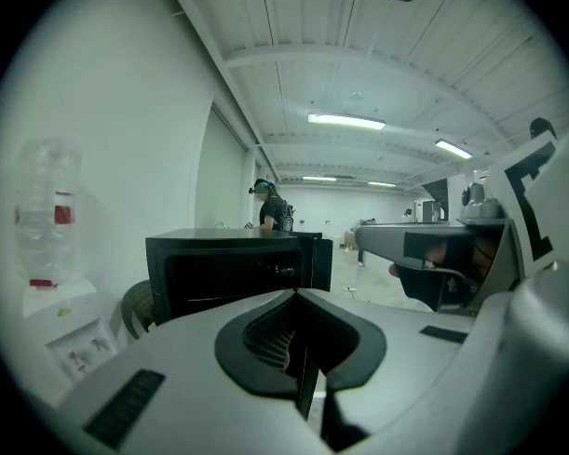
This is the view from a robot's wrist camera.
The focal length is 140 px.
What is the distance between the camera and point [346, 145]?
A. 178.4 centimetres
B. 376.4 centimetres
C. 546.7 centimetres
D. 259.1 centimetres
D.
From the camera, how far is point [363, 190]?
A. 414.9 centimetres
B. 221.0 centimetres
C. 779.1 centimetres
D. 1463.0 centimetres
A.
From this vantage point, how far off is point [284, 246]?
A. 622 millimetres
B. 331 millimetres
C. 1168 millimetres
B.
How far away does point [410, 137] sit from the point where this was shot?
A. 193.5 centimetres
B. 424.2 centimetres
A.
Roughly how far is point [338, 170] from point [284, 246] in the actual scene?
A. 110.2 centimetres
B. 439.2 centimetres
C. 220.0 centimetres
B.
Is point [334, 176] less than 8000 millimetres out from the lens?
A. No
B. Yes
B.
